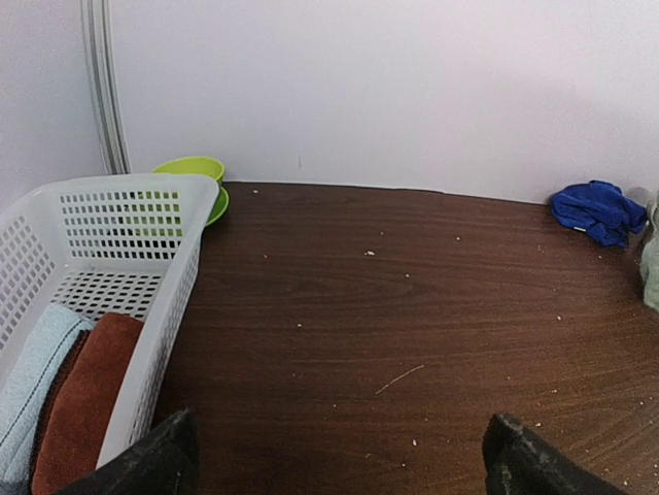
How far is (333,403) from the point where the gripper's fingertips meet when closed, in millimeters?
186

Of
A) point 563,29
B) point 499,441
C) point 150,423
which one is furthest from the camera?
point 563,29

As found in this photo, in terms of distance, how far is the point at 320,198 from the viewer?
51.8 centimetres

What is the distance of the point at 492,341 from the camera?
329mm

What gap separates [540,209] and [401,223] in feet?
1.030

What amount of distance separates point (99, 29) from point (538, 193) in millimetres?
795

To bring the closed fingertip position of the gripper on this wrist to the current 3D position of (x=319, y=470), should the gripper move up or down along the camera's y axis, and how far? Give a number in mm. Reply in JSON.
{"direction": "down", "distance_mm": 102}

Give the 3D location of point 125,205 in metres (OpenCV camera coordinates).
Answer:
(-0.233, -0.057, 0.327)

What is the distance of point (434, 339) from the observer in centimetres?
32.8

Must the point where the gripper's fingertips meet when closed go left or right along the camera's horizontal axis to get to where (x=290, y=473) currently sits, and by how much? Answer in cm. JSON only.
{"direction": "left", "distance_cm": 3.6}

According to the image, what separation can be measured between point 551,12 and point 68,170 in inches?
29.77

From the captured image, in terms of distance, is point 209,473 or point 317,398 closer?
point 209,473

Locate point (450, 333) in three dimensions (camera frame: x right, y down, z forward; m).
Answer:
(0.114, 0.077, 0.336)

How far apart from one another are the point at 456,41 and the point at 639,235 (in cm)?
58.4

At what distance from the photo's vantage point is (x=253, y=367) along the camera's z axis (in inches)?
11.24

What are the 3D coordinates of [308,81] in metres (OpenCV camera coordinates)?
(-0.044, -0.253, 0.455)

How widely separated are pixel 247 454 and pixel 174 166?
1.337 feet

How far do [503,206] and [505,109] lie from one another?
17.1 centimetres

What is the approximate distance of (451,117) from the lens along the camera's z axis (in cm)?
49.5

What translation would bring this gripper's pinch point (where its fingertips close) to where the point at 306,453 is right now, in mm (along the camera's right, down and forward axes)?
(-25, 93, 138)

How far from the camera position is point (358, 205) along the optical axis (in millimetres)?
511

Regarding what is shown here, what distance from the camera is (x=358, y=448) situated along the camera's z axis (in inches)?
9.36

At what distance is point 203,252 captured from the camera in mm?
398

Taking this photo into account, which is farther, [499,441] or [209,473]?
[209,473]

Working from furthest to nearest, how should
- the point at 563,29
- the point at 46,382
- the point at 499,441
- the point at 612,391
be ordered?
the point at 563,29 → the point at 612,391 → the point at 46,382 → the point at 499,441

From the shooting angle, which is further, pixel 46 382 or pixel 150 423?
pixel 150 423

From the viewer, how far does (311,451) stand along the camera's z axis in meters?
0.233
